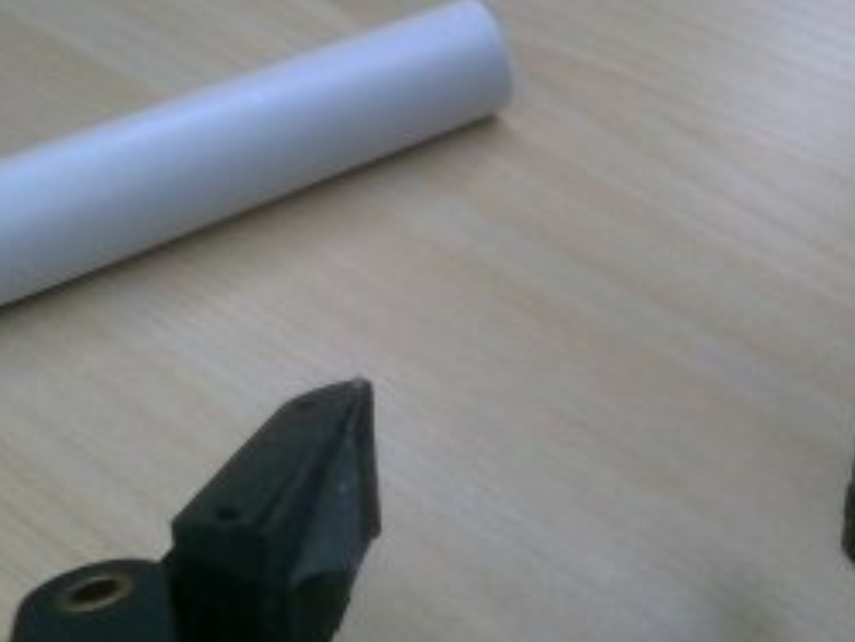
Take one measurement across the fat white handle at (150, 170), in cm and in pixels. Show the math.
True size: about 2.4 cm
Edges: (131, 116), (174, 236)
Size in pixels = sqrt((174 - 131)^2 + (236 - 116)^2) = 127 px
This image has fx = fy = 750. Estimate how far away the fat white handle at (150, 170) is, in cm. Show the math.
Depth = focal length * true size / size in pixels = 750 * 2.4 / 127 = 14.2 cm
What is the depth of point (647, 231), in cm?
16.9
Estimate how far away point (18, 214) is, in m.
0.141
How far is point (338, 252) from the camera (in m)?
0.163
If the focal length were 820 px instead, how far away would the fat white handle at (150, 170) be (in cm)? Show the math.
Depth = focal length * true size / size in pixels = 820 * 2.4 / 127 = 15.5 cm
